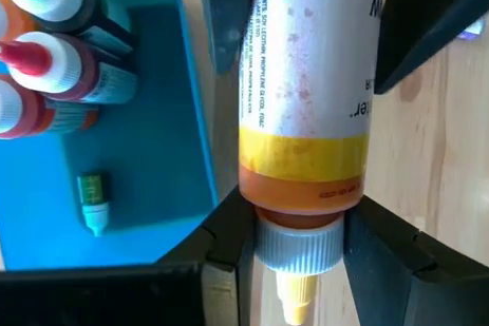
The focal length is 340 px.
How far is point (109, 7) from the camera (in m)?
0.200
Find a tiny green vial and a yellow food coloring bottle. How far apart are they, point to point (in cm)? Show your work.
Tiny green vial: pixel (93, 200), depth ≈ 24.4 cm
Yellow food coloring bottle: pixel (301, 78), depth ≈ 7.5 cm
Difference in the image plane ≈ 14.8 cm
Depth difference = 24.4 − 7.5 = 16.9 cm
Straight-line distance = √(difference in the image plane² + depth difference²) = √(14.8² + 16.9²) = 22.5 cm
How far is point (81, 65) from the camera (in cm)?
17.1
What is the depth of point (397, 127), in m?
0.274
